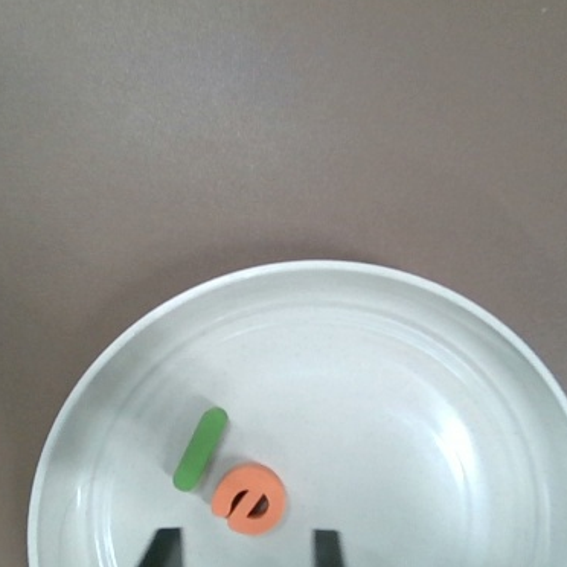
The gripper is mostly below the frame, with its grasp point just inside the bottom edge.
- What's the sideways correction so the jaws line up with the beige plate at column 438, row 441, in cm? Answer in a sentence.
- Relative to the jaws, the side-to-side position of the beige plate at column 438, row 441 is 6.7 centimeters right.
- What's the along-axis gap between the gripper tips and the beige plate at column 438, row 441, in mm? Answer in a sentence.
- Ignoring sideways offset, the beige plate at column 438, row 441 is ahead of the fingertips along the tool axis by 58 millimeters.
